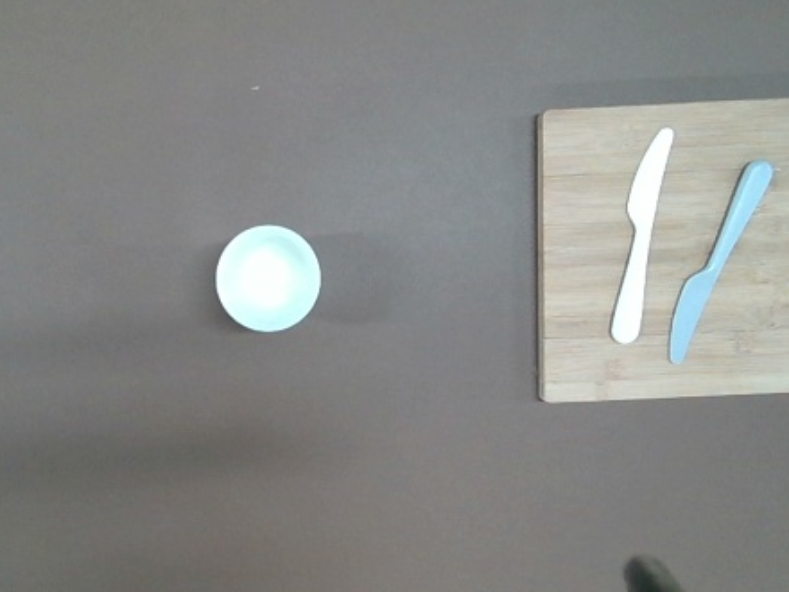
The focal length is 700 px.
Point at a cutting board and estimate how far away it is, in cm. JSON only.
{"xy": [773, 334], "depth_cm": 57.0}
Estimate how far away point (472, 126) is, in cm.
55.9
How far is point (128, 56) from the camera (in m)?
0.556
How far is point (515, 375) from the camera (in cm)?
58.7
